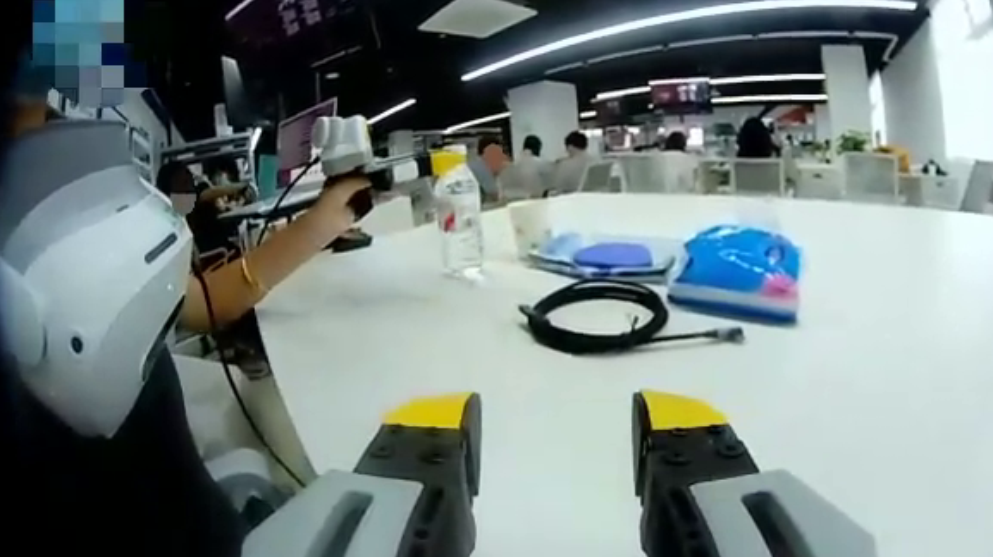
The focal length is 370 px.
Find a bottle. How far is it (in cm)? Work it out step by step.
Location: (456, 188)
Edges: (436, 213), (480, 209)
Size in pixels = sqrt((480 - 436)^2 + (213 - 209)^2) = 44 px
Real size ≈ 5.9 cm
Distance from the camera = focal length * real size / size in pixels = 370 * 5.9 / 44 = 49.6 cm
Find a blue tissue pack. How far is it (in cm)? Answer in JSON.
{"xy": [735, 270], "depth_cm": 29.7}
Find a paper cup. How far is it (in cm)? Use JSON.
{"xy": [529, 217], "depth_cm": 52.8}
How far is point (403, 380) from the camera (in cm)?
24.5
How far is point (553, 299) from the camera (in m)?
0.363
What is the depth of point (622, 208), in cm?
96.3
